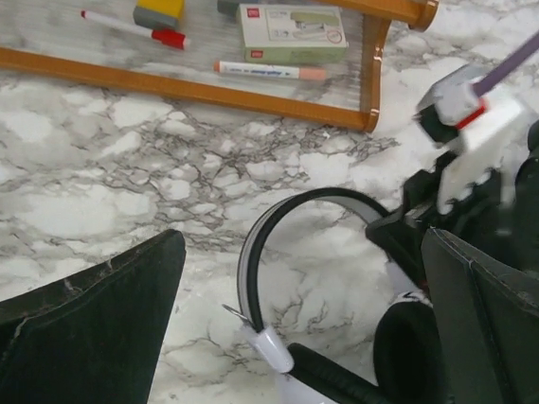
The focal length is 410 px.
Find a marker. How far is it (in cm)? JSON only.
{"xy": [172, 39], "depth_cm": 42.9}
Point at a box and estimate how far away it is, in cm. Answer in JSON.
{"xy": [293, 34], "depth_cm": 43.6}
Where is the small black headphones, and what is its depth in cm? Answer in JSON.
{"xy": [406, 347], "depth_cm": 32.8}
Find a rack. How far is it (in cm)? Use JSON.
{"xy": [2, 4], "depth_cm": 42.1}
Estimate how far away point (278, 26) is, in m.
0.435
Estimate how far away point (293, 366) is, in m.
0.304
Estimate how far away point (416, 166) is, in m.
0.493
